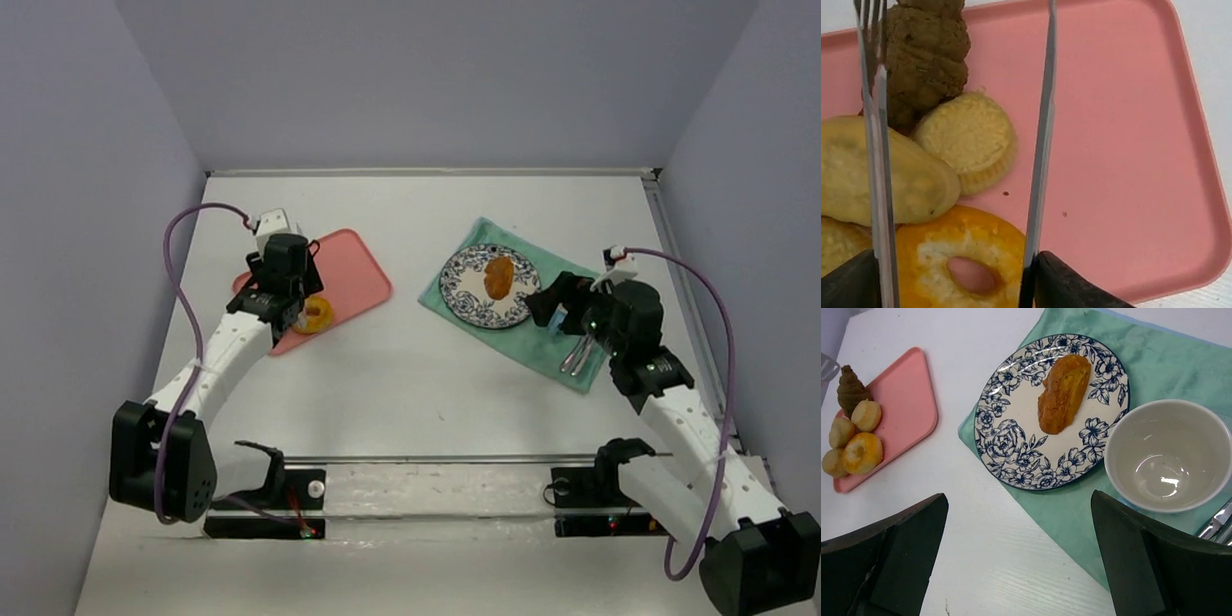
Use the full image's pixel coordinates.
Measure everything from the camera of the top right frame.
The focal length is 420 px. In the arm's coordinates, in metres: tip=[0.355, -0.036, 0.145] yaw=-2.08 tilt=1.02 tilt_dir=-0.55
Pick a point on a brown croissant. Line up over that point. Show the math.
Brown croissant: pixel (924, 40)
Going straight down, the gripper lands at: (953, 259)
Error right in the image ≈ -0.017 m
Error up in the image ≈ 0.119 m
Image right, in the arm's axes = (cos(yaw), sin(yaw)) = (cos(-2.08), sin(-2.08)) = (-0.487, -0.873)
Image up, in the arm's axes = (-sin(yaw), cos(yaw)) = (0.873, -0.487)
Move = error right · image right + error up · image up = -0.017 · (-0.487, -0.873) + 0.119 · (0.873, -0.487) = (0.112, -0.043) m
Goal = tip + move = (0.355, -0.036) + (0.112, -0.043) = (0.467, -0.079) m
Distance to move = √(0.112² + (-0.043)²) = 0.120 m
Lined up before the move (within 0.02 m)? 0.120 ≥ 0.02, so no
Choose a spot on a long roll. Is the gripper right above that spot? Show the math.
Long roll: pixel (839, 168)
Going straight down, the gripper lands at: (953, 259)
Error right in the image ≈ -0.064 m
Error up in the image ≈ 0.051 m
Image right, in the arm's axes = (cos(yaw), sin(yaw)) = (cos(-2.08), sin(-2.08)) = (-0.487, -0.873)
Image up, in the arm's axes = (-sin(yaw), cos(yaw)) = (0.873, -0.487)
Move = error right · image right + error up · image up = -0.064 · (-0.487, -0.873) + 0.051 · (0.873, -0.487) = (0.076, 0.031) m
Goal = tip + move = (0.355, -0.036) + (0.076, 0.031) = (0.431, -0.005) m
Distance to move = √(0.076² + 0.031²) = 0.082 m
Lined up (within 0.02 m)? 0.082 ≥ 0.02, so no
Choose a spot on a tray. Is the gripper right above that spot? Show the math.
Tray: pixel (1131, 141)
Going straight down, the gripper lands at: (953, 259)
Error right in the image ≈ 0.125 m
Error up in the image ≈ 0.081 m
Image right, in the arm's axes = (cos(yaw), sin(yaw)) = (cos(-2.08), sin(-2.08)) = (-0.487, -0.873)
Image up, in the arm's axes = (-sin(yaw), cos(yaw)) = (0.873, -0.487)
Move = error right · image right + error up · image up = 0.125 · (-0.487, -0.873) + 0.081 · (0.873, -0.487) = (0.010, -0.149) m
Goal = tip + move = (0.355, -0.036) + (0.010, -0.149) = (0.365, -0.185) m
Distance to move = √(0.010² + (-0.149)²) = 0.149 m
Lined up (within 0.02 m)? 0.149 ≥ 0.02, so no
